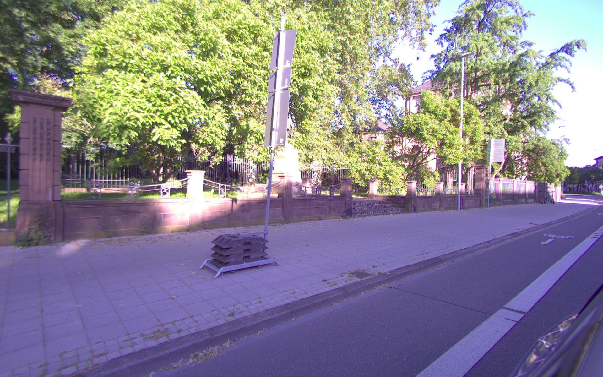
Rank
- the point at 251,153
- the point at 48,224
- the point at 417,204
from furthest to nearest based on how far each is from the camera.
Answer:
the point at 417,204, the point at 251,153, the point at 48,224

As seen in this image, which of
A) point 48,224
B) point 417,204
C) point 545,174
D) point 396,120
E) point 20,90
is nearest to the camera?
point 20,90

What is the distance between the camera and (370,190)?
55.2 feet

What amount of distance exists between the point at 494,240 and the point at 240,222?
690 centimetres

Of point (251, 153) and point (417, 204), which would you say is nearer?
point (251, 153)

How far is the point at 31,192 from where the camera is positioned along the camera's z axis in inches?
226

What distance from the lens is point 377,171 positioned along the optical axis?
19.1m

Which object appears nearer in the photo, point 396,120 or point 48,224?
point 48,224

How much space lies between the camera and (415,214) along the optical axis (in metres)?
13.7

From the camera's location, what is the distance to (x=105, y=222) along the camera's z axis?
6631 millimetres

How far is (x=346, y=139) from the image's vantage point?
4014cm

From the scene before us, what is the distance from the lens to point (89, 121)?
20.0 feet

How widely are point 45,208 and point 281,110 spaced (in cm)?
479

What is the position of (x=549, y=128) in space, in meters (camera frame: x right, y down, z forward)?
(24.38, -5.29, 30.13)

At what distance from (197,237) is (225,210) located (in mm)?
1556

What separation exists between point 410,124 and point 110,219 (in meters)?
16.3

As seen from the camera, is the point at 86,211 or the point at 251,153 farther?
the point at 251,153

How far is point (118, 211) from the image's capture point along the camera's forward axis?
22.2ft

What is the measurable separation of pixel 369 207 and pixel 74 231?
10.8 meters

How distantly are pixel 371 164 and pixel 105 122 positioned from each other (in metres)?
15.9

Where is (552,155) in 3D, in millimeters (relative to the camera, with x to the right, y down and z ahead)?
(25981, -2880, 31730)

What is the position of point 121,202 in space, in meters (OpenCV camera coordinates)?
(-3.84, 0.37, 6.79)

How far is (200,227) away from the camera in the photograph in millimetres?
7960
